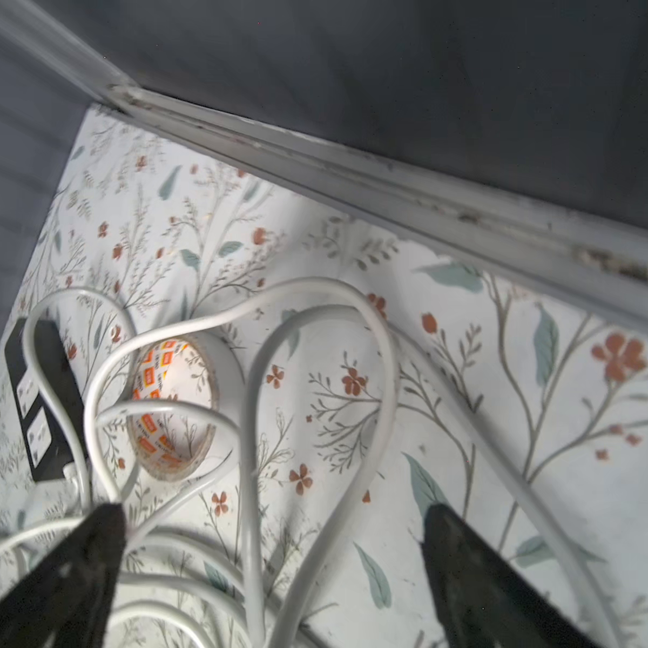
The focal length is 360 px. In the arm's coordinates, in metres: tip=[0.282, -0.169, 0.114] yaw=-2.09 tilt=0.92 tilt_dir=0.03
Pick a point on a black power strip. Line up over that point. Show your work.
Black power strip: at (27, 404)
Where the gripper would land: (394, 484)
Gap right in the image ≈ -0.324 m
Gap up in the image ≈ 0.043 m
Image right, in the arm's axes = (cos(yaw), sin(yaw)) = (cos(-2.09), sin(-2.09)) = (-0.496, -0.868)
Image up, in the arm's axes = (-sin(yaw), cos(yaw)) = (0.868, -0.496)
Move = gap right * image right + gap up * image up = -0.324 * (-0.496, -0.868) + 0.043 * (0.868, -0.496) = (0.198, 0.260) m
Goal = tip + move = (0.282, -0.169) + (0.198, 0.260) = (0.480, 0.091) m
Length of the move = sqrt(0.198^2 + 0.260^2) = 0.327 m
Lined up to begin with (within 0.02 m)? 0.327 >= 0.02, so no
